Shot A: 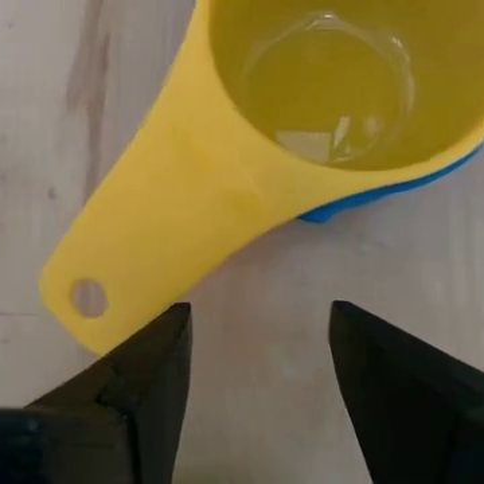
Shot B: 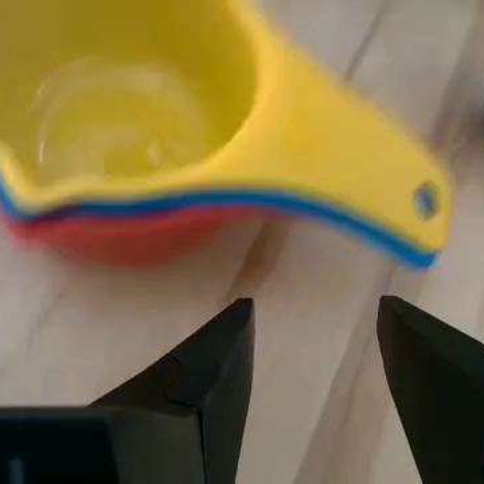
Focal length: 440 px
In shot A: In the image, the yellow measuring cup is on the right.
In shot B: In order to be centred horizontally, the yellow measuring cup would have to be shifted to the right.
